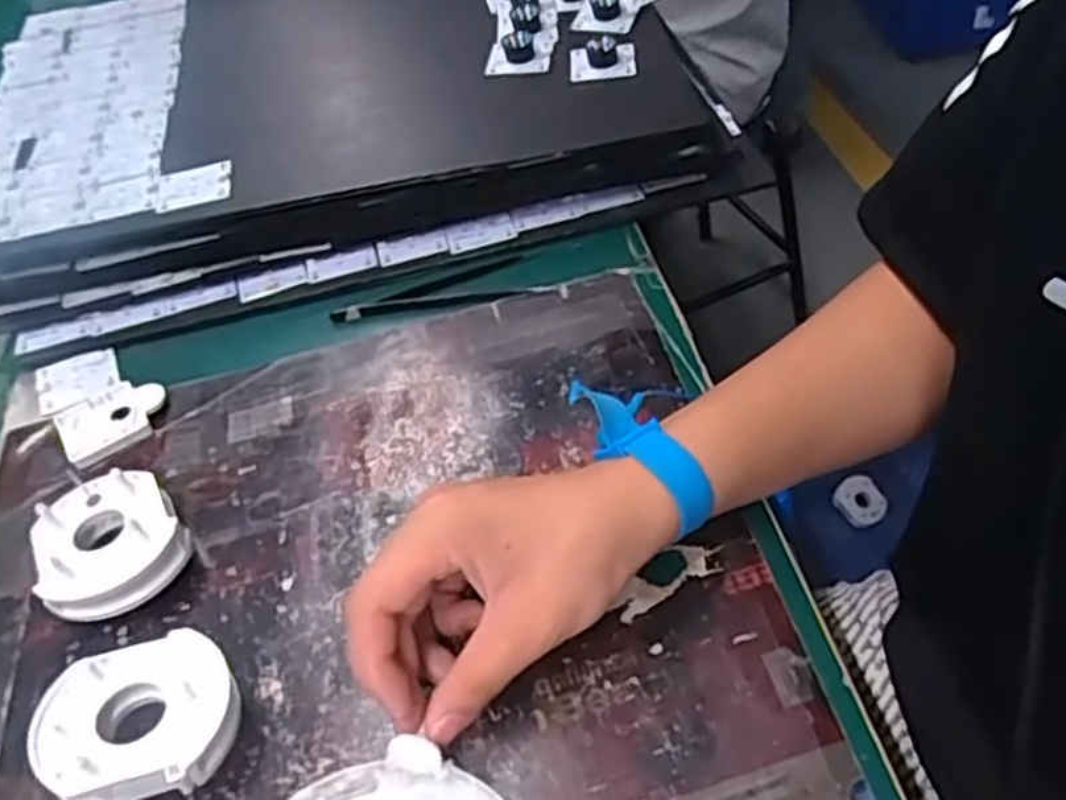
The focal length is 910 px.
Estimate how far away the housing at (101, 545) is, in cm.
42.6
